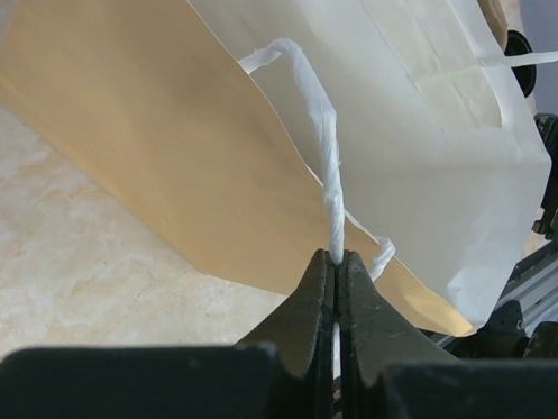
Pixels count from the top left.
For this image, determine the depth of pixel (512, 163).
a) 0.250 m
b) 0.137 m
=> a)
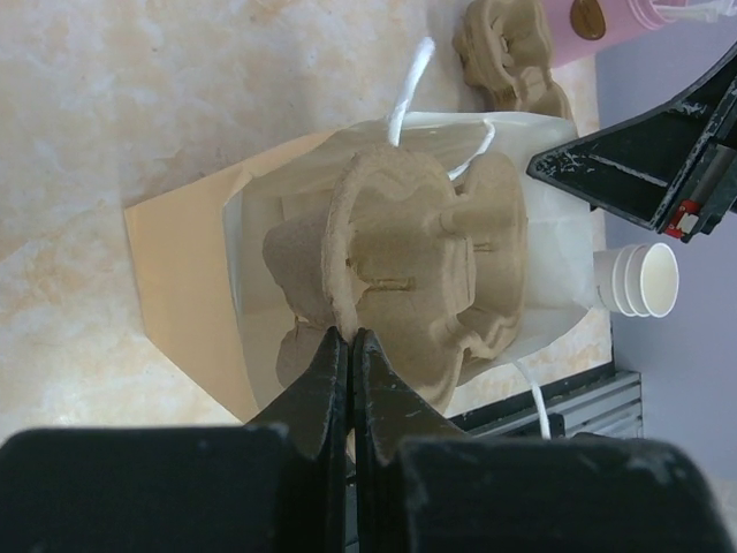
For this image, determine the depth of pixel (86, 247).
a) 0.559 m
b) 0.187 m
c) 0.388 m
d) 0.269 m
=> c)
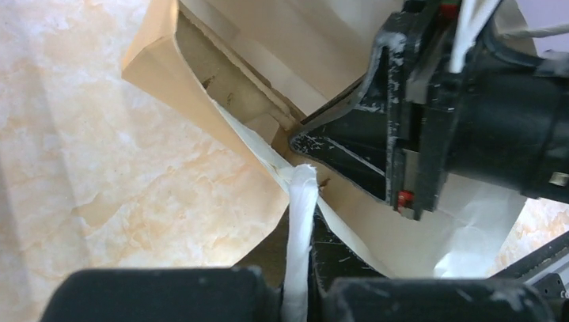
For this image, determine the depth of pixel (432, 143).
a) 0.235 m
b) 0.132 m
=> b)
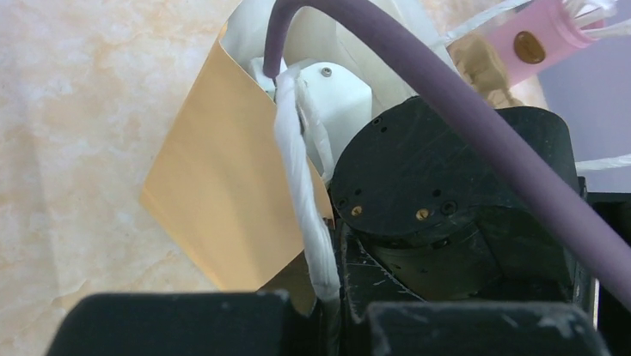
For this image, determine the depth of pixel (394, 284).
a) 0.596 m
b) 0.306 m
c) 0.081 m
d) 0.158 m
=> c)
